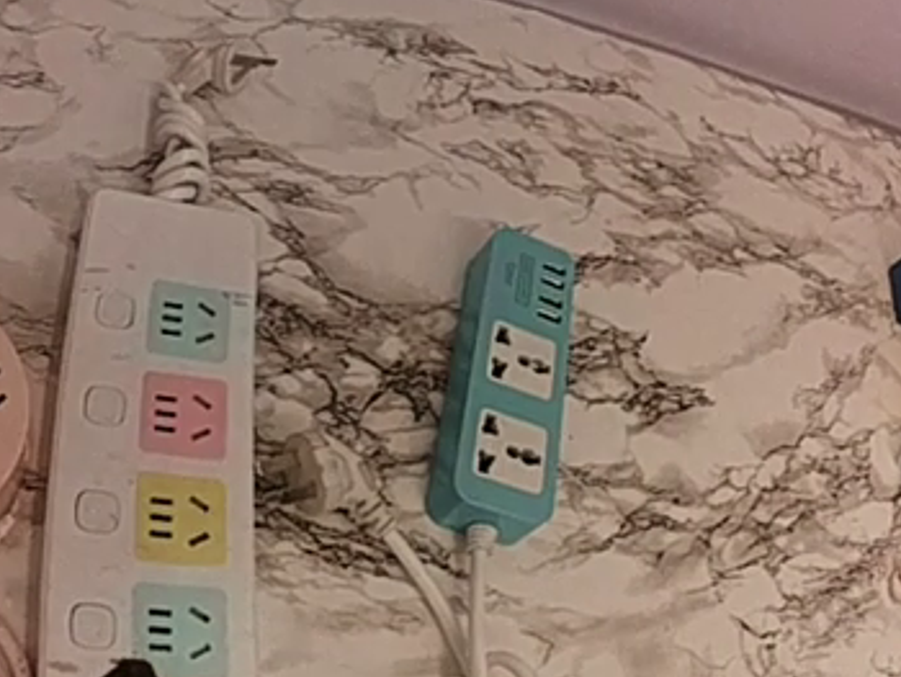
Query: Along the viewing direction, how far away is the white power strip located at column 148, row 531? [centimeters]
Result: The depth is 28.2 cm.
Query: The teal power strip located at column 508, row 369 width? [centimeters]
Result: About 5.4 cm.
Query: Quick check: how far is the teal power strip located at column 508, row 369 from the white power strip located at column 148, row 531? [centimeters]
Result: That's roughly 18.3 cm.
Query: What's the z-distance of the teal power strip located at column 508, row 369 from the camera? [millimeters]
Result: Approximately 405 mm.
